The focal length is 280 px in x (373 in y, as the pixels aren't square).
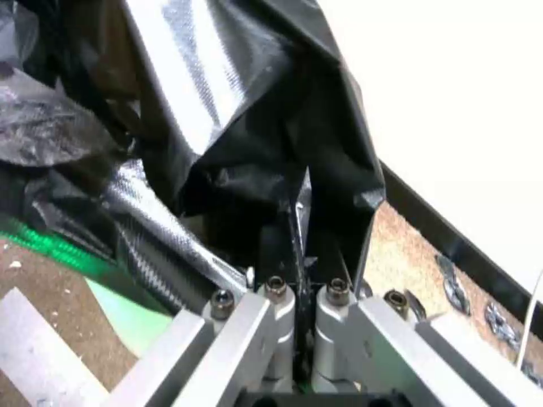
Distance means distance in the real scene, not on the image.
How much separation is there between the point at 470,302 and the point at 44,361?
71.6 centimetres

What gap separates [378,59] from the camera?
0.50 meters

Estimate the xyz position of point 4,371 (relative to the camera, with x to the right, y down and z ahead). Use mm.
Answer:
(-309, 144, 313)

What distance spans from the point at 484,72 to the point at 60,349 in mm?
659

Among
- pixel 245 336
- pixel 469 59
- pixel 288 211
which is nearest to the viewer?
pixel 245 336

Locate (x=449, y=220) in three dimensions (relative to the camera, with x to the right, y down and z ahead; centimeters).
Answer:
(36.9, 2.6, 57.3)

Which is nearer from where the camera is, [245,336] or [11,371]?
[245,336]

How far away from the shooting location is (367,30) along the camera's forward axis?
487 millimetres

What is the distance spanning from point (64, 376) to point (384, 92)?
59.6 centimetres

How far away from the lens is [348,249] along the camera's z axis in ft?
0.43

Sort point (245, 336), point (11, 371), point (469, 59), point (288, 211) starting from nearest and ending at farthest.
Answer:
point (245, 336) < point (288, 211) < point (11, 371) < point (469, 59)

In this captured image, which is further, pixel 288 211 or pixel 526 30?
pixel 526 30

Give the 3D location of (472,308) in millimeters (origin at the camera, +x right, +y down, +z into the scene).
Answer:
(400, 159, 551)

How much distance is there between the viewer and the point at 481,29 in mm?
396

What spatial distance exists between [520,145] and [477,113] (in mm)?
72

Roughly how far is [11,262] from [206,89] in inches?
16.24

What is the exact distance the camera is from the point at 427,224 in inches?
23.85

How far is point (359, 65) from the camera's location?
52.6 cm

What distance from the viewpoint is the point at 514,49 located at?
0.39m

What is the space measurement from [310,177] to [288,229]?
0.02 meters

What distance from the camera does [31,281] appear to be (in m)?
0.35

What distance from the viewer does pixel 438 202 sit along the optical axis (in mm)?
569
